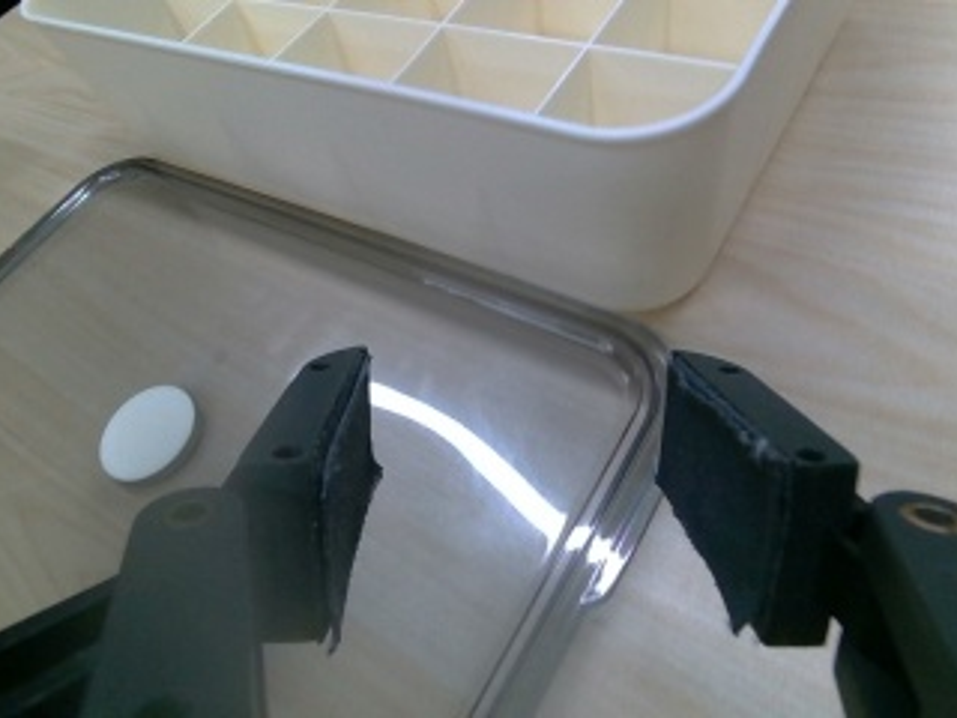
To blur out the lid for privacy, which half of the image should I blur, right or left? Left
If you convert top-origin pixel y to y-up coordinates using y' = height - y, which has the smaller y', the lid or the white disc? The white disc
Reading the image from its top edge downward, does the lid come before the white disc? Yes
